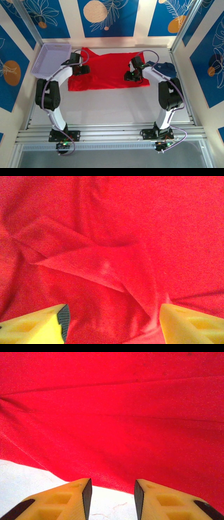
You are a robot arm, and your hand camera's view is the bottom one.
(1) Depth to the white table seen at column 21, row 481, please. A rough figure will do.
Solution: 221 mm
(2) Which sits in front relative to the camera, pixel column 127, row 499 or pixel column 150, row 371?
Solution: pixel column 150, row 371
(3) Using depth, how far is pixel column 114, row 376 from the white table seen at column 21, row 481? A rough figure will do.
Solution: 216 mm
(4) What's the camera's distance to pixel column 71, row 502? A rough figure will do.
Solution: 62 mm
